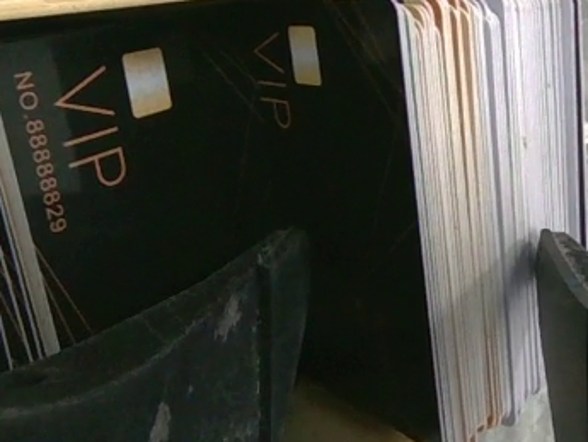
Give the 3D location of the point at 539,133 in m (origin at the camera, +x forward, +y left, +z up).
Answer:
(0.137, -0.047, 0.017)

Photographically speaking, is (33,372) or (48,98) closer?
(33,372)

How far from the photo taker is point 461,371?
13.8cm

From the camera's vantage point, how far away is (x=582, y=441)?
10.5 centimetres

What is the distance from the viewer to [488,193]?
0.132 m

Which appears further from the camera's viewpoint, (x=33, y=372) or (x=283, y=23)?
(x=283, y=23)

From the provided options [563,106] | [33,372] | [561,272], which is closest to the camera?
[33,372]

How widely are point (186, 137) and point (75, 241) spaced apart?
25mm

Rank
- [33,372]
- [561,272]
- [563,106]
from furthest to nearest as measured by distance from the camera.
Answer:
1. [563,106]
2. [561,272]
3. [33,372]

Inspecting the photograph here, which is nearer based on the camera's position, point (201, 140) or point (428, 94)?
point (428, 94)

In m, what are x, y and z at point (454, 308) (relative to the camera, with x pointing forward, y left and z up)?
(0.134, -0.029, -0.016)

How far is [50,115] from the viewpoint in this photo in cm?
12.4

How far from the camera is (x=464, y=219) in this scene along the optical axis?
0.427ft

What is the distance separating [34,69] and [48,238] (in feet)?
0.087

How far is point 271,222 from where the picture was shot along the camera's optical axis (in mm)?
156

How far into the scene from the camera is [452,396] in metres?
0.138

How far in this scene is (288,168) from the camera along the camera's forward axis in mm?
149

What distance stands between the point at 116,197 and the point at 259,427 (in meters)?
0.045

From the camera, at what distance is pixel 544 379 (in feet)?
0.506

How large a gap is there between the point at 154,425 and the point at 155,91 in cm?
6.5

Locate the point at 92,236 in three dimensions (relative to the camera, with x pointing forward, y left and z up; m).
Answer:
(0.132, 0.032, -0.002)

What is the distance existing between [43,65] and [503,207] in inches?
3.19
